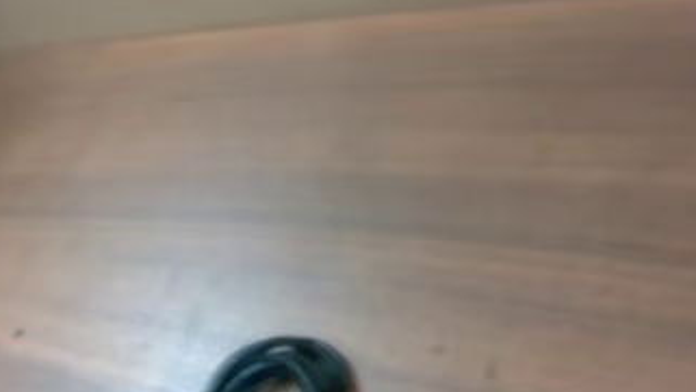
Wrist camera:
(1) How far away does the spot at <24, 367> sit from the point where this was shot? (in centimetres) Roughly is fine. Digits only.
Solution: 52
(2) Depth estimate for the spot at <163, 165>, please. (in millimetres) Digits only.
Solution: 615
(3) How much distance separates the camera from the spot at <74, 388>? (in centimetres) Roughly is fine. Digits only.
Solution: 49
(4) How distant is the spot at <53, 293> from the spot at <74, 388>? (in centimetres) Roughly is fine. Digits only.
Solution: 10
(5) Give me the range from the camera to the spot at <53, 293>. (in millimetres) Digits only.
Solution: 562
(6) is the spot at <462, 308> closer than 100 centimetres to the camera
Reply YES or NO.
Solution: YES
